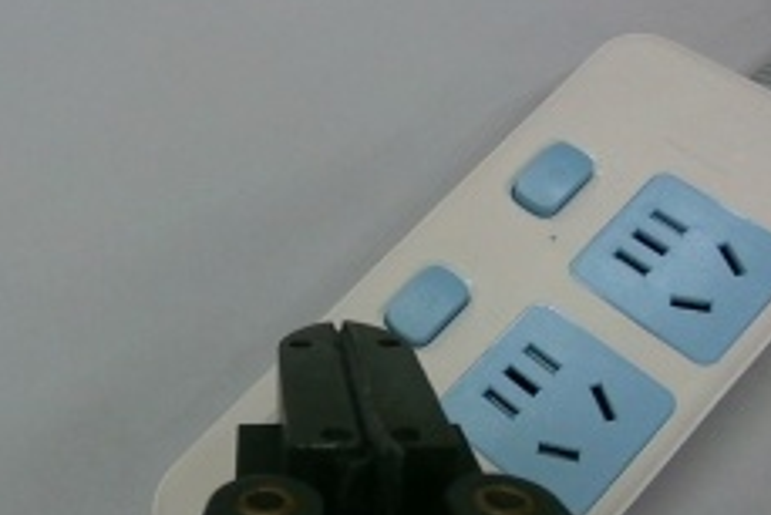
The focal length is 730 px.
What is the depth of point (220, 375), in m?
0.20
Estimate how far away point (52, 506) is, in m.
0.19
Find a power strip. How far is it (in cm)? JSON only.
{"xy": [580, 314], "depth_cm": 15.3}
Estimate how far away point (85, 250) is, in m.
0.22
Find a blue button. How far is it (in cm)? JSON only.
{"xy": [432, 304], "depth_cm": 15.8}
